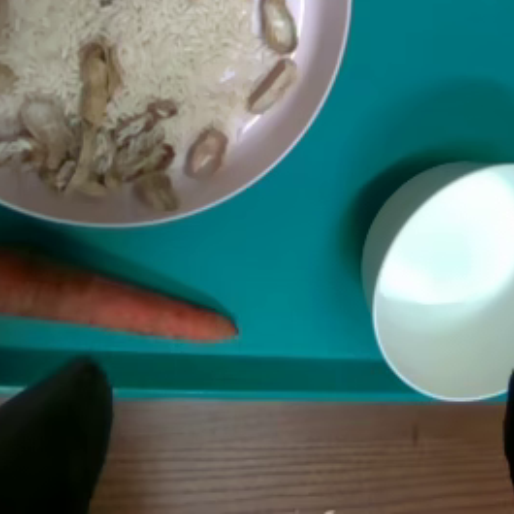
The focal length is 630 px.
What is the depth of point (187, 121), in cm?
26.9
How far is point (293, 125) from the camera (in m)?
0.273
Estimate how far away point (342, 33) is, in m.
0.265
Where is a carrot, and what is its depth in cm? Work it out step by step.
Position in the image: (0, 282)
Opposite edges: (87, 325), (94, 275)
Apparent size = √((94 - 87)² + (325 - 275)²) = 50 px
Real size ≈ 2.1 cm
Distance from the camera = focal length · real size / apparent size = 630 · 2.1 / 50 = 26.5 cm
